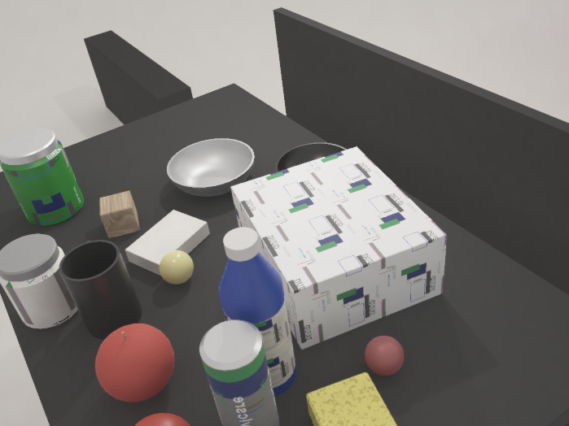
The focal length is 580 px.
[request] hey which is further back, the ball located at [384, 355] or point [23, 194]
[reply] Point [23, 194].
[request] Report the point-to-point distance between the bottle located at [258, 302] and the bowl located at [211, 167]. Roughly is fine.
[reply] About 46 centimeters.
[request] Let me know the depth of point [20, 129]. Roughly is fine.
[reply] About 255 centimeters.
